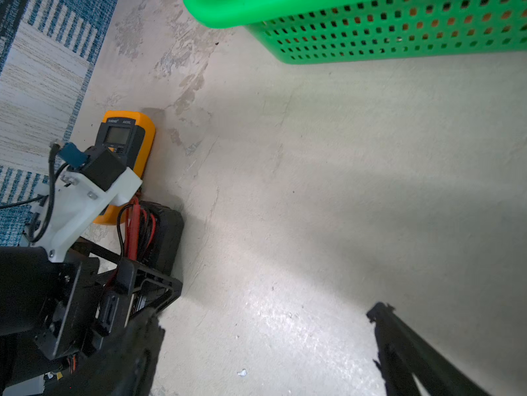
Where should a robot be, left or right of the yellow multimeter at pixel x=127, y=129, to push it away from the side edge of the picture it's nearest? Left
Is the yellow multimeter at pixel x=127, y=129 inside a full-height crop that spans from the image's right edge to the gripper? No
